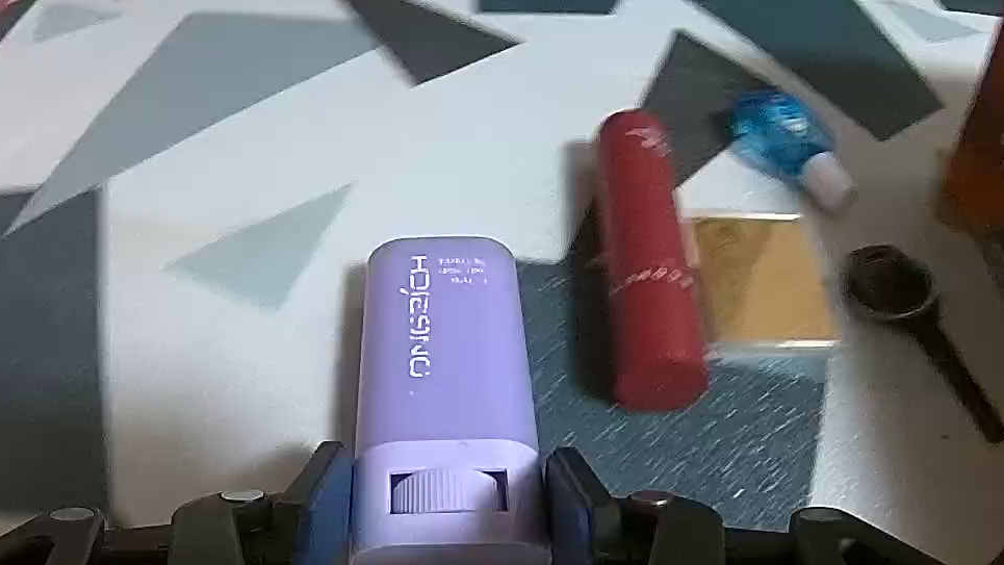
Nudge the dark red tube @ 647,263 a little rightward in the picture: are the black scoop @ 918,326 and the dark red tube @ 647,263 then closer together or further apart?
closer together

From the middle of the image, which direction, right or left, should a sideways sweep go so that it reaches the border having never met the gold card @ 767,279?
left

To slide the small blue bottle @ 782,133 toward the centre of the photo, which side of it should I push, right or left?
right

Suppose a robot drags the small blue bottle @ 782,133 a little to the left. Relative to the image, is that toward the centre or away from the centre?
toward the centre

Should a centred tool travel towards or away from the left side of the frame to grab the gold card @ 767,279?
away from

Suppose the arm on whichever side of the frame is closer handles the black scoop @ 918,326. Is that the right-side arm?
yes

